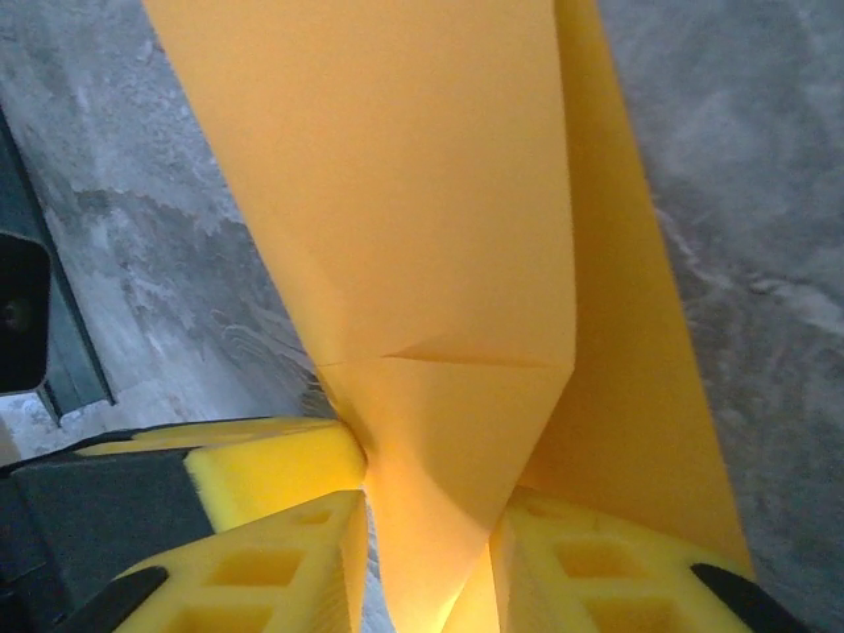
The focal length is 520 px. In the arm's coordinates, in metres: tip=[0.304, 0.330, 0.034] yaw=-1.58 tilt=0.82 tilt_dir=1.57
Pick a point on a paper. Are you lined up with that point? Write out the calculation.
Paper: pixel (409, 197)
Spot straight below the gripper: (468, 483)
Error right in the image: about -0.017 m
Error up in the image: about 0.053 m
Image right, in the arm's axes = (cos(yaw), sin(yaw)) = (cos(-1.58), sin(-1.58)) = (-0.009, -1.000)
Image up, in the arm's axes = (-sin(yaw), cos(yaw)) = (1.000, -0.009)
Move = error right * image right + error up * image up = -0.017 * (-0.009, -1.000) + 0.053 * (1.000, -0.009) = (0.053, 0.017) m
Goal = tip + move = (0.304, 0.330) + (0.053, 0.017) = (0.357, 0.347) m
Length of the move = sqrt(0.053^2 + 0.017^2) = 0.056 m
Lined up (within 0.02 m)? 0.056 >= 0.02, so no
